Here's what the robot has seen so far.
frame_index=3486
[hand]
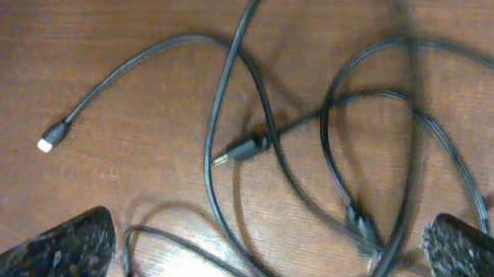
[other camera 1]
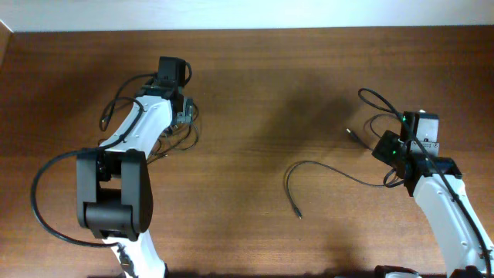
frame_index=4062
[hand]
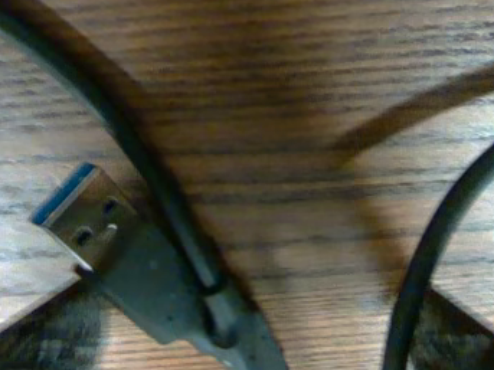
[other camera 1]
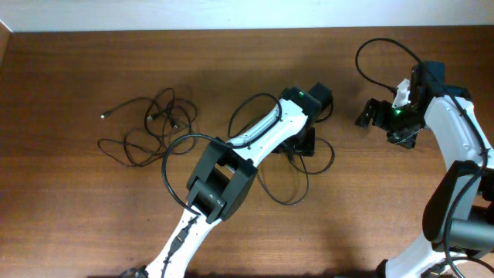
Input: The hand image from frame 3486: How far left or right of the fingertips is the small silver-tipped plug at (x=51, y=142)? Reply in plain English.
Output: Compared with the fingertips, the small silver-tipped plug at (x=51, y=142) sits off to the side by 150 millimetres left.
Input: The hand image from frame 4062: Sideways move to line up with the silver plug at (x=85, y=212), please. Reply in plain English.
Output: Taken left-right from the claw, the silver plug at (x=85, y=212) is located 30 millimetres left.
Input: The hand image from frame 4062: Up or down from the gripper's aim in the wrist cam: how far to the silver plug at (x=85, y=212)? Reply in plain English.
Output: In the tool frame, the up-or-down offset from the tool line to the silver plug at (x=85, y=212) is 25 millimetres up.
